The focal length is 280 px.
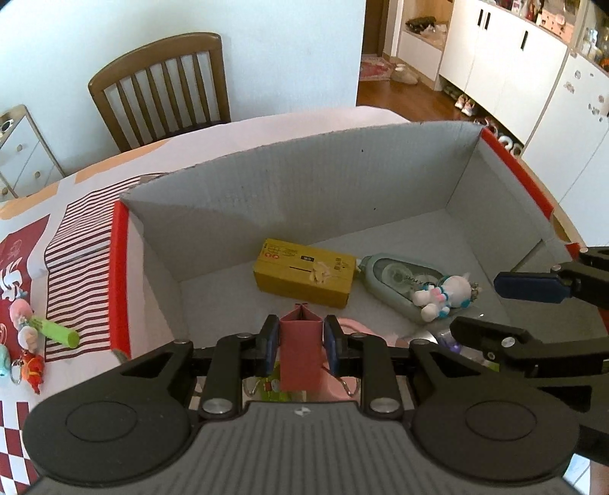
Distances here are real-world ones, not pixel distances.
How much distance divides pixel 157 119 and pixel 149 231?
3.081 ft

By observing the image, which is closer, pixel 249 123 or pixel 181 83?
pixel 249 123

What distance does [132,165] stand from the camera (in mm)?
325

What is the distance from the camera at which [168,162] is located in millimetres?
321

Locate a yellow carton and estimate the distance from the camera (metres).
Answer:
(304,272), 0.204 metres

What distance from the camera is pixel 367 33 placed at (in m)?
2.106

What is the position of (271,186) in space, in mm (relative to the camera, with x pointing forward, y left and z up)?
(186, 20, 45)

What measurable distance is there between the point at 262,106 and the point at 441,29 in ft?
6.742

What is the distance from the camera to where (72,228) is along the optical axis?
0.843ft

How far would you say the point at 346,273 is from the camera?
204 millimetres

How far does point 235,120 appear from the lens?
101.6cm

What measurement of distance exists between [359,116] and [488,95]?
6.223ft

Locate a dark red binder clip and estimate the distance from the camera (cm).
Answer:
(300, 354), 13.2 cm

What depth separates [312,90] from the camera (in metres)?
1.011

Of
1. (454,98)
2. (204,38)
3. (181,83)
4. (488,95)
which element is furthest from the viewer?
(454,98)

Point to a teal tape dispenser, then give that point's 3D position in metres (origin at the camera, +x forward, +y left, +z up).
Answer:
(396, 274), at (0.222, -0.076, -0.016)

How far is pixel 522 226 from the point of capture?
17.5 centimetres

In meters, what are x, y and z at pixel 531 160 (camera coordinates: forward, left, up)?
(1.325, -1.490, 0.607)

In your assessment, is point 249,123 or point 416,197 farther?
point 249,123

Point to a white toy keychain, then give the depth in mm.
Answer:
(443,299), 187 mm

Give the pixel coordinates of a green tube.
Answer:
(55,329)

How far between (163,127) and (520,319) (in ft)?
3.684

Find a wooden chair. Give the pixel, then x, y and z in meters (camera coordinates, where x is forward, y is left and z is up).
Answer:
(163, 87), at (0.784, 0.481, 0.579)
